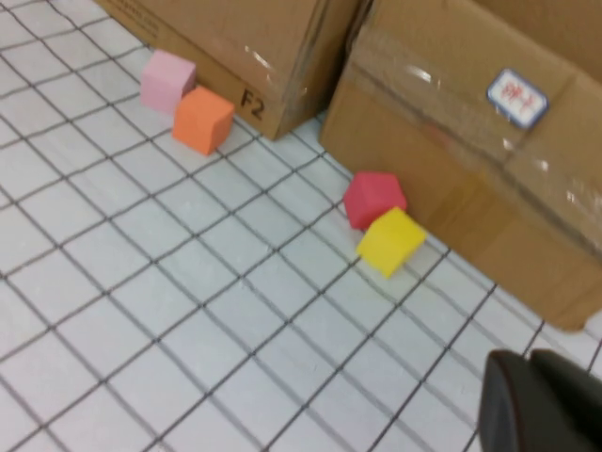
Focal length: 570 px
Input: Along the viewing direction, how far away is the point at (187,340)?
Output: Approx. 36.5 centimeters
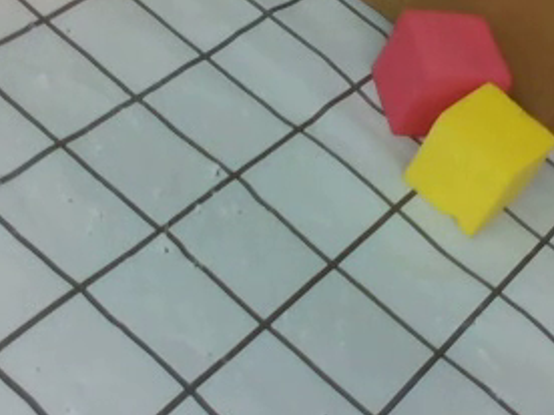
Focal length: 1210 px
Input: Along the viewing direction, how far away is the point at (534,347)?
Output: Approx. 42.3 centimeters
